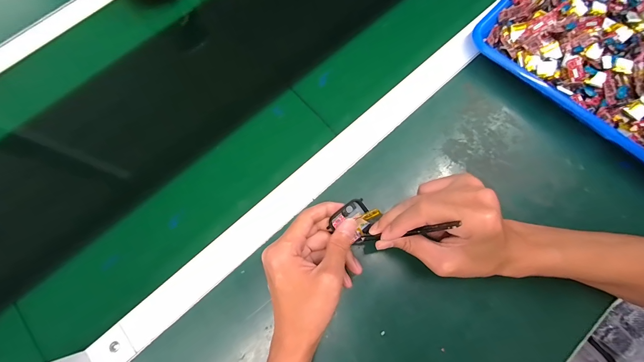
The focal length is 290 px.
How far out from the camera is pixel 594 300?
307 mm

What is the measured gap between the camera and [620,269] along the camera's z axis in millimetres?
263

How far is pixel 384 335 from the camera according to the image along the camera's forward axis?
30.7cm

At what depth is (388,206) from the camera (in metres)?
0.345

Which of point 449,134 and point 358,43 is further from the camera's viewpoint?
point 358,43

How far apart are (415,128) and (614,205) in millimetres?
240

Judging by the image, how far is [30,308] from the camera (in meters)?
0.332

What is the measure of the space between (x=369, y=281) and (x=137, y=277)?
289 millimetres

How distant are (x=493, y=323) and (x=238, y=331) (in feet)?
0.887

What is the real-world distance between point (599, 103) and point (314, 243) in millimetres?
380

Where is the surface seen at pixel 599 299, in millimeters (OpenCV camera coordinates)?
(289, 124, 305)

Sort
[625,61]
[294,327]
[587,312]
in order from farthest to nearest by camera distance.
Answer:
[625,61], [587,312], [294,327]

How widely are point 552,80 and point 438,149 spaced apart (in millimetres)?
156

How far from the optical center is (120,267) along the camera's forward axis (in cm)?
36.8

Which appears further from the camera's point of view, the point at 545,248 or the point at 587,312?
the point at 587,312

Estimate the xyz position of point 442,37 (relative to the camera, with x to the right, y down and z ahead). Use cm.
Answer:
(17.3, -20.6, 42.1)

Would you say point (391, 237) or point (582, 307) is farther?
point (582, 307)

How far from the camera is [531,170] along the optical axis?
354mm

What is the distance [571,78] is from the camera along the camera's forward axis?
1.139ft

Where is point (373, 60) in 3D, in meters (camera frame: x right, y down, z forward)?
(0.075, -0.175, 0.425)

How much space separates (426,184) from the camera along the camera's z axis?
11.17 inches

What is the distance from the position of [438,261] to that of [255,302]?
19.6 cm

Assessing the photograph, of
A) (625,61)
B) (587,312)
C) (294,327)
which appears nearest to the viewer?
(294,327)
